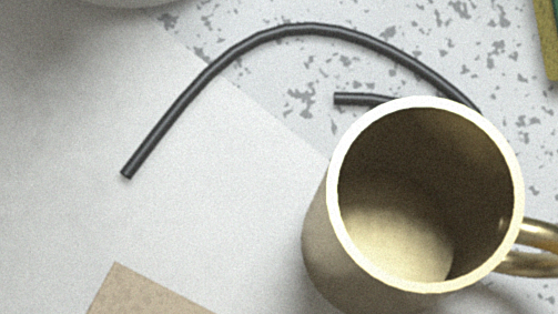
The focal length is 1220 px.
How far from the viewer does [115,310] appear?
45.4 cm

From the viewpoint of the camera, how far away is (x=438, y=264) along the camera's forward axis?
0.493 meters

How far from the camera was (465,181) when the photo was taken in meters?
0.455

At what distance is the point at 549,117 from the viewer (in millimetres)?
515

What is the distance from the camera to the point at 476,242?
45.1cm

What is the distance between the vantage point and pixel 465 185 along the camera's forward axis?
0.458 meters
